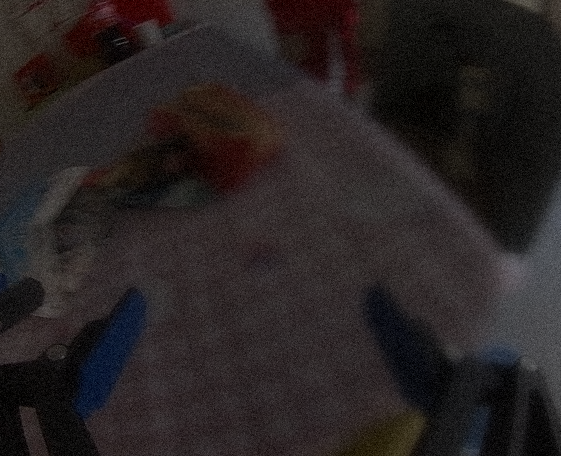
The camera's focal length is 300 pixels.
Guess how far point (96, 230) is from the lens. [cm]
25.9
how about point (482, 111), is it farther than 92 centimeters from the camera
no
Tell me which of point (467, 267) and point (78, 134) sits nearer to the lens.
point (467, 267)
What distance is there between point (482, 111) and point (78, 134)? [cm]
81.9
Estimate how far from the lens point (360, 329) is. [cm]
16.6
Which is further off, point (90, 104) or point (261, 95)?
point (90, 104)
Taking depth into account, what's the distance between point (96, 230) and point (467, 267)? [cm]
32.0
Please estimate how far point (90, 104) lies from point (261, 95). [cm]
50.3
